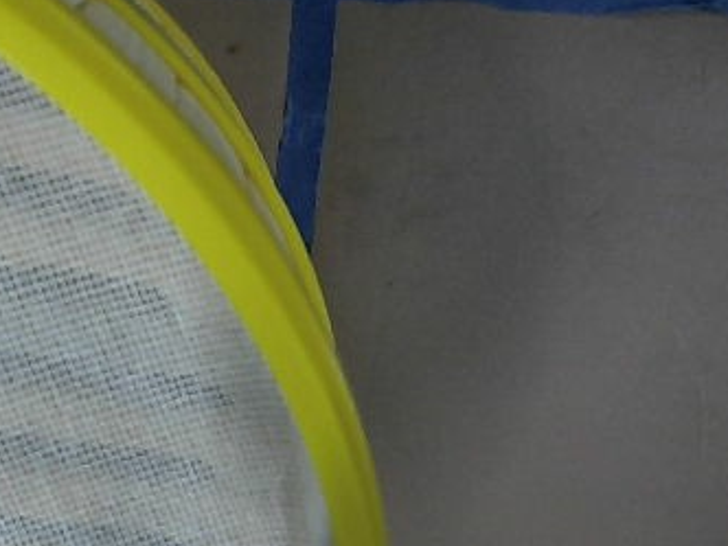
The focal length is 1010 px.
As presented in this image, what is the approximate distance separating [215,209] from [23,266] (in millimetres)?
50

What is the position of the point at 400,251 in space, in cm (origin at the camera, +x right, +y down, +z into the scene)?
(0.9, -0.5, 24.9)

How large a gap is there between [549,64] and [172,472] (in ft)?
0.440

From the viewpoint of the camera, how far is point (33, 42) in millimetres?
106

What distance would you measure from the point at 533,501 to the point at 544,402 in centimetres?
2.9

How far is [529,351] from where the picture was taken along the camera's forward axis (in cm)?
26.4

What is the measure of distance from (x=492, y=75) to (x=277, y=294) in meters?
0.133

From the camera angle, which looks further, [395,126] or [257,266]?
[395,126]

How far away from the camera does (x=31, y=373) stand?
0.159m

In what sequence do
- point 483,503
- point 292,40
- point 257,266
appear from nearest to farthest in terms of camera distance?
point 257,266
point 292,40
point 483,503

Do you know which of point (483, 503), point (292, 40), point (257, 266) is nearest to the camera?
point (257, 266)

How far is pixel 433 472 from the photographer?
10.64 inches

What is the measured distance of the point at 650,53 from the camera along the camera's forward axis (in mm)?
244

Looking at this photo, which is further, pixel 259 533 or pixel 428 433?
pixel 428 433

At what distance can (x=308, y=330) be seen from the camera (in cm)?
12.6

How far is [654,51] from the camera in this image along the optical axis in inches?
9.59

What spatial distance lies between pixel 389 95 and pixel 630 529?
0.457ft

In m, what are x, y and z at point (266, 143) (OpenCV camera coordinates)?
(-0.023, -0.030, 0.234)

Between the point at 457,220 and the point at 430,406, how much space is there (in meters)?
0.050

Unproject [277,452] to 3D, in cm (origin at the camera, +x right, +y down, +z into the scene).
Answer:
(-1.4, 2.8, 15.8)

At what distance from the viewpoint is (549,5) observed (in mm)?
236

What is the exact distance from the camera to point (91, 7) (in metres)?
0.130

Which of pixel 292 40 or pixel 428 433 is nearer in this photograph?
pixel 292 40
